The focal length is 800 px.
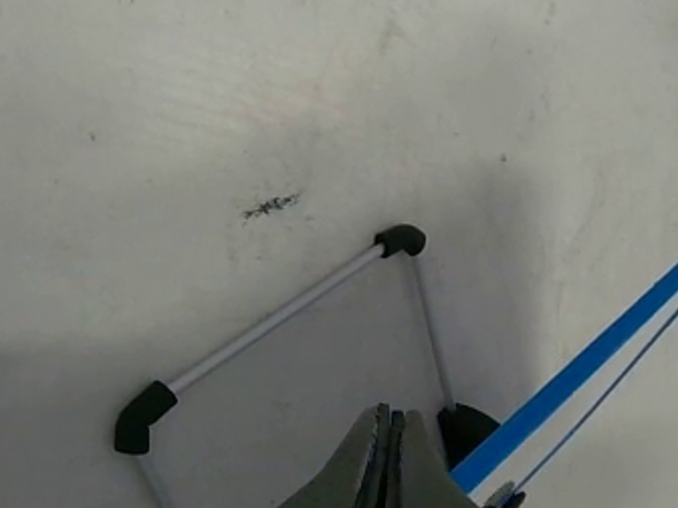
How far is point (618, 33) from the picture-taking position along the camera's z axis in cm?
46.2

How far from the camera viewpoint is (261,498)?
311mm

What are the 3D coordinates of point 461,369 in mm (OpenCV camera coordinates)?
(62, 59, 396)

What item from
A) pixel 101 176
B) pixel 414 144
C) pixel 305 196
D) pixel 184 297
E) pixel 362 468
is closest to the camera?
pixel 362 468

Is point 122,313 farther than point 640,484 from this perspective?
No

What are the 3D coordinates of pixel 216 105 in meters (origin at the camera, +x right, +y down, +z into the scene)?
(-0.040, -0.049, 0.276)

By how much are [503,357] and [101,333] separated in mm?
235

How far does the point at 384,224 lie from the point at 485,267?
8.1cm

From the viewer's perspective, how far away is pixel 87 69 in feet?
0.800

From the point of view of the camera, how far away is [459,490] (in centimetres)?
9.8

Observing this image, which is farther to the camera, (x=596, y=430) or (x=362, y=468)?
(x=596, y=430)

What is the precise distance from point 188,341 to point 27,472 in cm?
6.6

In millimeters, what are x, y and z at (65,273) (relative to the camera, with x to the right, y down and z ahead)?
(-81, 6, 246)

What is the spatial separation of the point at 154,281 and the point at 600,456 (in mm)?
382

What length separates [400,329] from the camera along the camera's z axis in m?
0.359

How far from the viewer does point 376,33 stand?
32.4 cm

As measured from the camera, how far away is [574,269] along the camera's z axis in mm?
464

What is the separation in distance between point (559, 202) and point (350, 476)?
1.194 ft

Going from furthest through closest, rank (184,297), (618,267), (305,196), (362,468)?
(618,267), (305,196), (184,297), (362,468)

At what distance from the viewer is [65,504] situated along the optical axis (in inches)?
9.99

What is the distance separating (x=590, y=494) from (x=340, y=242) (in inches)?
12.48

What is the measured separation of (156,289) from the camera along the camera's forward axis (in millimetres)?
268

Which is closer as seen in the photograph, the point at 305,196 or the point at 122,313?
the point at 122,313
